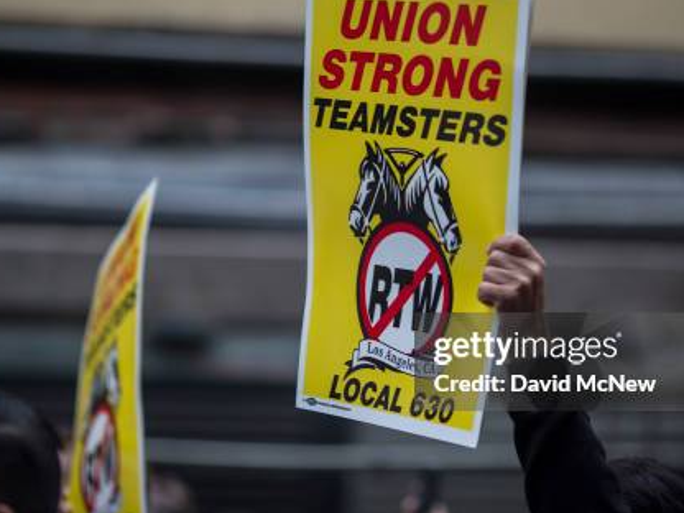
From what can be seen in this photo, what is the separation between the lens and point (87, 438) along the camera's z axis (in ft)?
29.0

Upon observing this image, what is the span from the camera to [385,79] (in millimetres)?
5887

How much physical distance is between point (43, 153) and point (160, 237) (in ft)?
2.53

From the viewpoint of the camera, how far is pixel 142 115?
18165 millimetres

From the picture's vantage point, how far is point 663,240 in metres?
18.5

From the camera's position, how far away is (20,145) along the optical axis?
18162 millimetres

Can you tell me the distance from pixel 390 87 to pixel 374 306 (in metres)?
0.38

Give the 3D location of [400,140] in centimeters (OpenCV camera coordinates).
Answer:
(10, -20, 582)

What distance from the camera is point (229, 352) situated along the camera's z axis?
18.7m

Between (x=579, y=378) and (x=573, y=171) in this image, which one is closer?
(x=579, y=378)

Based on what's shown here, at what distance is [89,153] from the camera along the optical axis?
1804 centimetres

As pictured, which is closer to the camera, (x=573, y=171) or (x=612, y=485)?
(x=612, y=485)

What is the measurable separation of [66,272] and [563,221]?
2.69 metres

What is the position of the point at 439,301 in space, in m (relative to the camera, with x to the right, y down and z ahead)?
(0.16, 0.08, 5.70)

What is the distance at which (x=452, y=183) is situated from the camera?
571 centimetres

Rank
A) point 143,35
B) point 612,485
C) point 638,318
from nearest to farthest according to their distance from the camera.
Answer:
point 612,485 → point 638,318 → point 143,35

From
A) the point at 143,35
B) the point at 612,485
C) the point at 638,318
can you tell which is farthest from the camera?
the point at 143,35

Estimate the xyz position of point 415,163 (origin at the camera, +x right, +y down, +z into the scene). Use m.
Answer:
(0.12, -0.16, 5.77)

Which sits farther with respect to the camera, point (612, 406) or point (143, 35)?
point (143, 35)

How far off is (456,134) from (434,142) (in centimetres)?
5

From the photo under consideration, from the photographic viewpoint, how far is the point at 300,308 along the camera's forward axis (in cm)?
1834

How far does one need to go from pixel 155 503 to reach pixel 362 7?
4.33m

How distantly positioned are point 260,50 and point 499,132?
11.7 meters
